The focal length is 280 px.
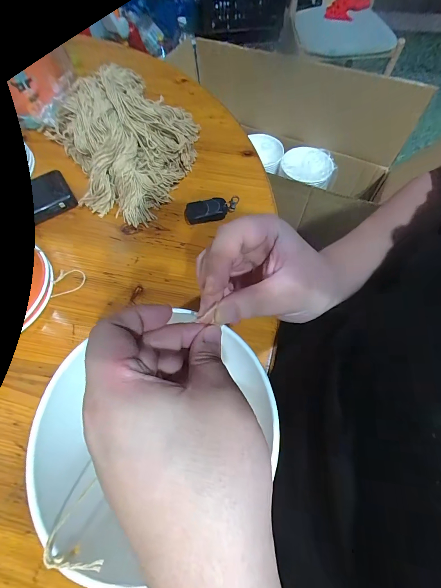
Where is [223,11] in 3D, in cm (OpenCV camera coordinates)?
(1.5, -147.3, 148.4)

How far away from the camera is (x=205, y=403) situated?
0.137 metres

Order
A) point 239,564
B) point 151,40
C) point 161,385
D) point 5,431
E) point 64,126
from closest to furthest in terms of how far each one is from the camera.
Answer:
point 239,564, point 161,385, point 5,431, point 64,126, point 151,40

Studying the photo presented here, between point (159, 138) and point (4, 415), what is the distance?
0.411 metres

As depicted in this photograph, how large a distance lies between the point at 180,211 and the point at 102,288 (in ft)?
0.543

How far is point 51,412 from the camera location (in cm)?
19.4

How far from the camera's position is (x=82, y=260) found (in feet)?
1.323

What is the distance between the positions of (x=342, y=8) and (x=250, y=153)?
4.575ft

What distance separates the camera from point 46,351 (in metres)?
0.347

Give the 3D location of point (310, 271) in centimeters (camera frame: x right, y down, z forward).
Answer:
(7.0, -1.7, 22.0)

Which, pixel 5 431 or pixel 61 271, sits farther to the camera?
pixel 61 271

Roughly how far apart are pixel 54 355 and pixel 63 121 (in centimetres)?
38.0

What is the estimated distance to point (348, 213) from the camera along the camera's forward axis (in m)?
0.563

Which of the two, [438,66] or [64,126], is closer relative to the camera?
[64,126]

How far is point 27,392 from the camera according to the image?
327 mm

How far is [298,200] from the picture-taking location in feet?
1.887

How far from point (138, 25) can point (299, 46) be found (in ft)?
3.637

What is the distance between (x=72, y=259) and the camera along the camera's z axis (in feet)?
1.322

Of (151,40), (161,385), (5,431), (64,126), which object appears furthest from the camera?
(151,40)

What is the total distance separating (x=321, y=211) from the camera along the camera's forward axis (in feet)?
1.884

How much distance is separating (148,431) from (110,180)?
406 millimetres

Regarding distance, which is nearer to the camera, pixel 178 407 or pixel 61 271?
pixel 178 407

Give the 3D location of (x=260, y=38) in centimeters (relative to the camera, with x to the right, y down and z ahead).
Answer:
(18.7, -120.4, 133.9)
